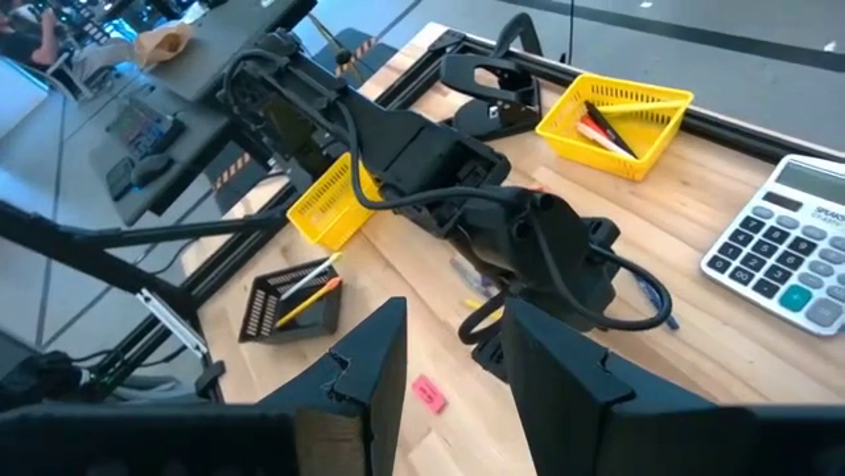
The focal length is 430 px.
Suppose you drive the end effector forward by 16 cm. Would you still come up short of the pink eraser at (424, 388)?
Yep
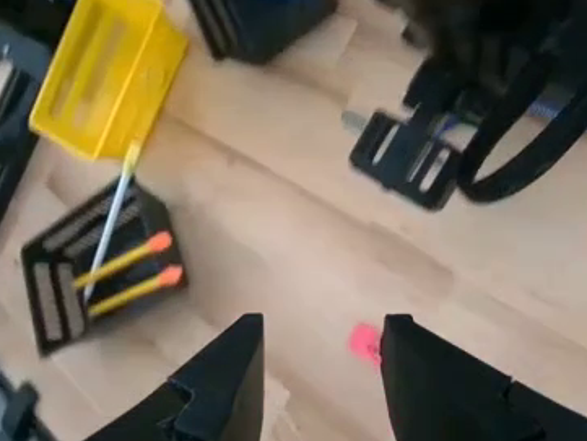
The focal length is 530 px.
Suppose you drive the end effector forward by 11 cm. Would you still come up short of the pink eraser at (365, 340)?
Yep
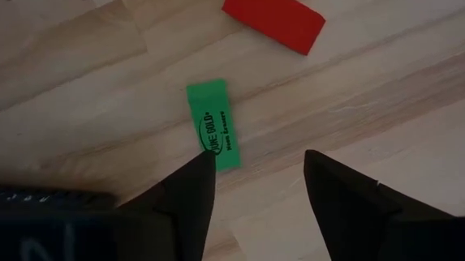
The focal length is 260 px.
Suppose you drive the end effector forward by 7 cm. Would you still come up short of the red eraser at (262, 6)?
Nope
